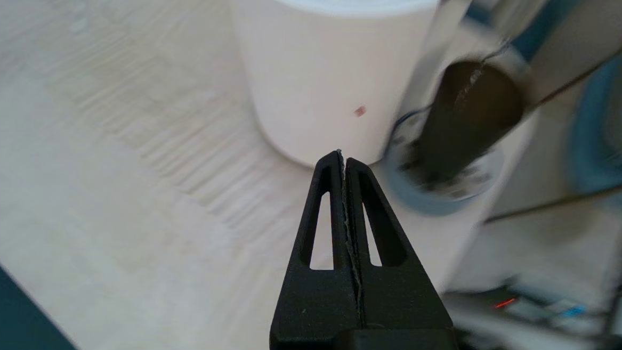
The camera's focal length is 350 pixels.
Measured in 3D, the distance from point (485, 104) to the cup at (467, 121) is 56 millimeters.
Judging by eye, the cup at (467, 121) is 274 millimeters from the camera.
The depth of point (0, 82) is 500 millimeters.
The photo places point (485, 104) at a depth of 313 millimeters.
Measured from the camera, point (563, 227) sits behind point (3, 314) by 829 millimeters.
Point (204, 152) sits 452 millimeters from the camera.
